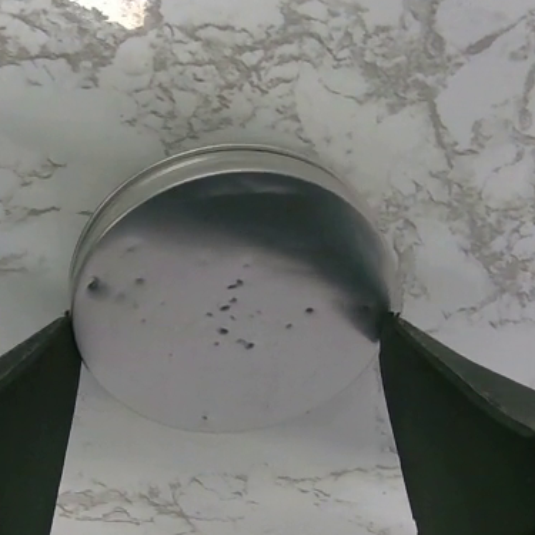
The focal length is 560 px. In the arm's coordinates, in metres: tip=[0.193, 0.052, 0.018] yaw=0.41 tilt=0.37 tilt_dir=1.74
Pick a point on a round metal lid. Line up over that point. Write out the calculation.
Round metal lid: at (233, 271)
Spot straight below the gripper: (231, 337)
Error right in the picture ≈ 0.001 m
Error up in the picture ≈ 0.024 m
Picture right, in the arm's axes = (cos(yaw), sin(yaw)) = (cos(0.41), sin(0.41)) = (0.917, 0.399)
Picture up, in the arm's axes = (-sin(yaw), cos(yaw)) = (-0.399, 0.917)
Move = error right * picture right + error up * picture up = 0.001 * (0.917, 0.399) + 0.024 * (-0.399, 0.917) = (-0.009, 0.022) m
Goal = tip + move = (0.193, 0.052) + (-0.009, 0.022) = (0.184, 0.074) m
Distance to move = sqrt((-0.009)^2 + 0.022^2) = 0.024 m
Lined up already (within 0.02 m)? 0.024 >= 0.02, so no
